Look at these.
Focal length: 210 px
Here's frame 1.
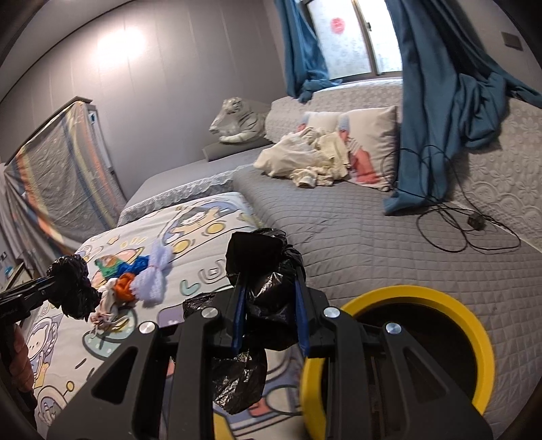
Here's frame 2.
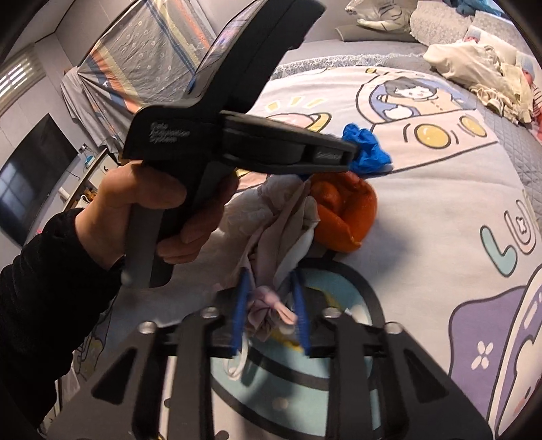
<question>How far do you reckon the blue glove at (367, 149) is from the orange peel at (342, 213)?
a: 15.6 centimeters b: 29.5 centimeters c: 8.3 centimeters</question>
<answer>c</answer>
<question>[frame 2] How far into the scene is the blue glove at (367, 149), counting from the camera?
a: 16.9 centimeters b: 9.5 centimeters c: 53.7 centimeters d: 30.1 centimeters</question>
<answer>a</answer>
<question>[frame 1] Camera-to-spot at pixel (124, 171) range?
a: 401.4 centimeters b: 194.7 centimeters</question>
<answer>b</answer>
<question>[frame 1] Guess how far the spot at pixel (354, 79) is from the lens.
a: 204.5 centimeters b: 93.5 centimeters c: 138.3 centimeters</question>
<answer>c</answer>
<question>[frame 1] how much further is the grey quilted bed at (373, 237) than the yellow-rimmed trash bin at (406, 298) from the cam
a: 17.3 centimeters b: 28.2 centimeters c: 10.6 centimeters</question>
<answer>b</answer>
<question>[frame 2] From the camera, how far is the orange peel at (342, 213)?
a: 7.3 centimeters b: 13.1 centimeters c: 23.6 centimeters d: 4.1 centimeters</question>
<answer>b</answer>
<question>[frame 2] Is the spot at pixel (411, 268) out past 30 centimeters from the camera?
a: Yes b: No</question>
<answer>b</answer>
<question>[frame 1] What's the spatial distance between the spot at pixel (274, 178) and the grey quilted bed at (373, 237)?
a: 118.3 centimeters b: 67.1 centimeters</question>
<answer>b</answer>
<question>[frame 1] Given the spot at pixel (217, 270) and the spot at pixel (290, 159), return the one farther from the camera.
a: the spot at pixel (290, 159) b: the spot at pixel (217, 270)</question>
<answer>a</answer>
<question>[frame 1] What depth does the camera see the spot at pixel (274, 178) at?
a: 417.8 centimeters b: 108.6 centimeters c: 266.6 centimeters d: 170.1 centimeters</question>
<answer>b</answer>
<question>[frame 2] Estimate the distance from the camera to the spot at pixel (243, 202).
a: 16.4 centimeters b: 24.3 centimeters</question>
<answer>a</answer>
